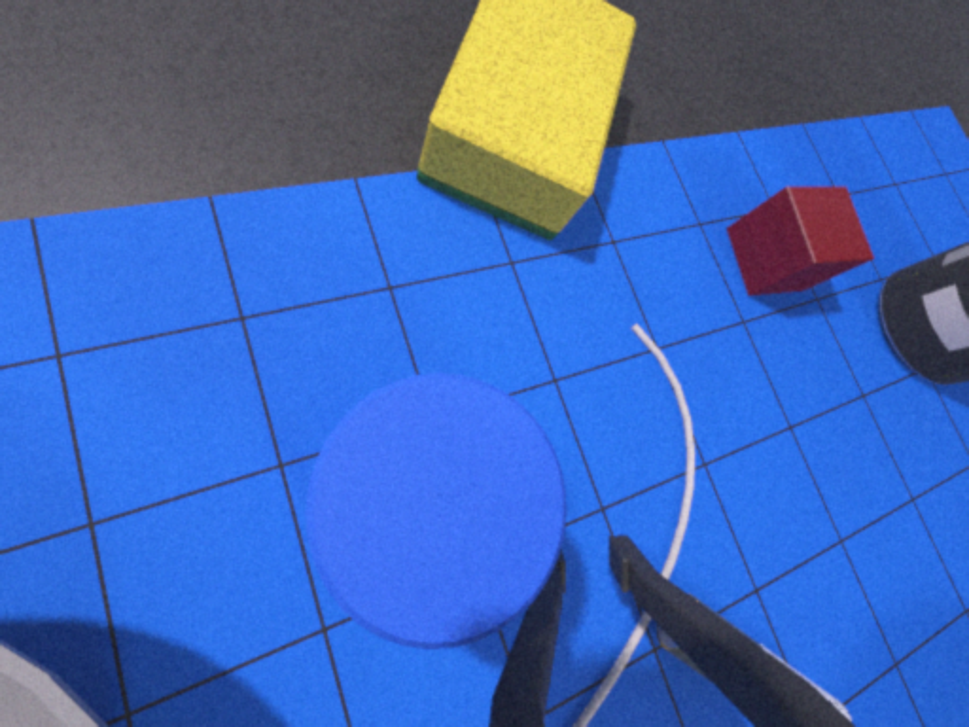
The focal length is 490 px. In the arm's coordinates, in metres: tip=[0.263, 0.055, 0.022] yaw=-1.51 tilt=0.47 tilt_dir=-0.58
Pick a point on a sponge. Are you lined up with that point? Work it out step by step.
Sponge: at (528, 110)
Where the gripper would land: (566, 547)
Error right in the image ≈ -0.020 m
Error up in the image ≈ 0.156 m
Image right, in the arm's axes = (cos(yaw), sin(yaw)) = (cos(-1.51), sin(-1.51)) = (0.061, -0.998)
Image up, in the arm's axes = (-sin(yaw), cos(yaw)) = (0.998, 0.061)
Move = error right × image right + error up × image up = -0.020 × (0.061, -0.998) + 0.156 × (0.998, 0.061) = (0.154, 0.029) m
New position = tip + move = (0.263, 0.055) + (0.154, 0.029) = (0.417, 0.084) m
Length of the move = √(0.154² + 0.029²) = 0.157 m
Lined up (within 0.02 m)? 0.157 ≥ 0.02, so no
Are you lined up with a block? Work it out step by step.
Block: at (799, 239)
Where the gripper would land: (566, 547)
Error right in the image ≈ 0.103 m
Error up in the image ≈ 0.121 m
Image right, in the arm's axes = (cos(yaw), sin(yaw)) = (cos(-1.51), sin(-1.51)) = (0.061, -0.998)
Image up, in the arm's axes = (-sin(yaw), cos(yaw)) = (0.998, 0.061)
Move = error right × image right + error up × image up = 0.103 × (0.061, -0.998) + 0.121 × (0.998, 0.061) = (0.127, -0.095) m
New position = tip + move = (0.263, 0.055) + (0.127, -0.095) = (0.390, -0.040) m
Length of the move = √(0.127² + (-0.095)²) = 0.159 m
Lined up (within 0.02 m)? 0.159 ≥ 0.02, so no
